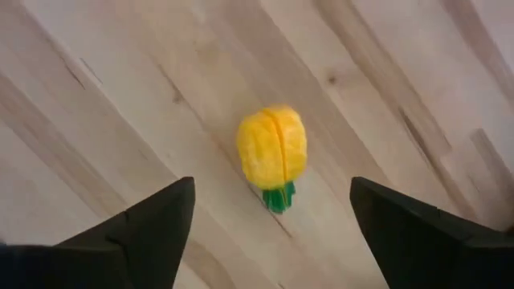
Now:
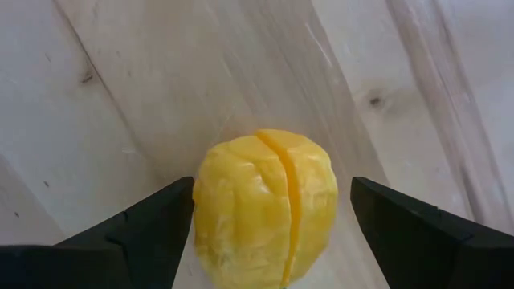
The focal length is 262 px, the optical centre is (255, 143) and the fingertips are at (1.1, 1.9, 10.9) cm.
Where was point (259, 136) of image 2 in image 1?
[262, 111]
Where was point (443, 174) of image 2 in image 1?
[388, 117]
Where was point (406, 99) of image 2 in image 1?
[352, 75]
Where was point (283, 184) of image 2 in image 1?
[274, 129]
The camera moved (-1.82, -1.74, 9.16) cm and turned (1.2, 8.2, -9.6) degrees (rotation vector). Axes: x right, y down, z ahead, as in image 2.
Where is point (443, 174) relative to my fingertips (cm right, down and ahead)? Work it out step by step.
Same point in image 1: (388, 117)
Lens distortion: small
With the camera's turn undone = (388, 117) rotated by (-1.2, -8.2, 9.6) degrees = (346, 142)
Shift in x = 346 - 443 = -97 px
Pixels from centre = 346 - 255 = 91 px
Depth = (focal length * move right - pixels from centre * move ahead) / shift = (262 * (-1.82) - 91 * 9.16) / (-97) = (-476.84 - 833.56) / (-97) = -1310.4 / (-97) = 13.5 cm
Right of the camera = (x - centre x) * depth / focal length = (443 - 255) * 13.5 / 262 = 9.7 cm
Down from the camera = (y - centre y) * depth / focal length = (174 - 143) * 13.5 / 262 = 1.6 cm
Offset = (right, down, depth) - fingertips = (9.7, 1.6, 13.5) - (1.1, 1.9, 10.9) = (8.6, -0.3, 2.6) cm
Between the fingers? no
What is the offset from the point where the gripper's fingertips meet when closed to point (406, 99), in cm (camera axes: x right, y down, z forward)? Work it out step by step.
Same point in image 1: (352, 75)
Lens distortion: small
With the camera's turn undone = (352, 75) rotated by (-1.2, -8.2, 9.6) degrees = (320, 97)
Shift in x = 320 - 406 = -86 px
Pixels from centre = 320 - 255 = 65 px
Depth = (focal length * move right - pixels from centre * move ahead) / shift = (262 * (-1.82) - 65 * 9.16) / (-86) = (-476.84 - 595.4) / (-86) = -1072.24 / (-86) = 12.5 cm
Right of the camera = (x - centre x) * depth / focal length = (406 - 255) * 12.5 / 262 = 7.2 cm
Down from the camera = (y - centre y) * depth / focal length = (99 - 143) * 12.5 / 262 = -2.1 cm
Offset = (right, down, depth) - fingertips = (7.2, -2.1, 12.5) - (1.1, 1.9, 10.9) = (6.1, -4.0, 1.6) cm
Between the fingers? no
